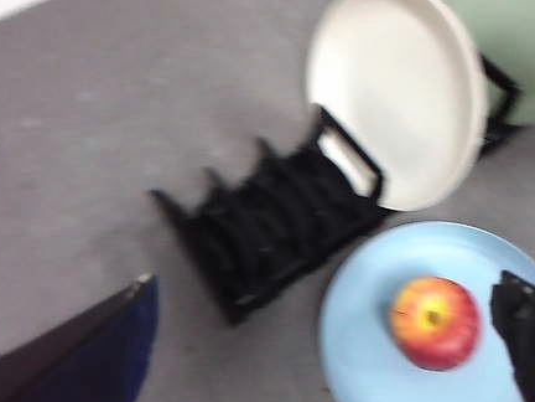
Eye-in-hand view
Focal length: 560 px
(1) Is the apple closer to the image's left edge than to its right edge?
Solution: no
(2) Relative to the apple, is a rightward gripper move in the camera view a move toward or away from it?
Solution: toward
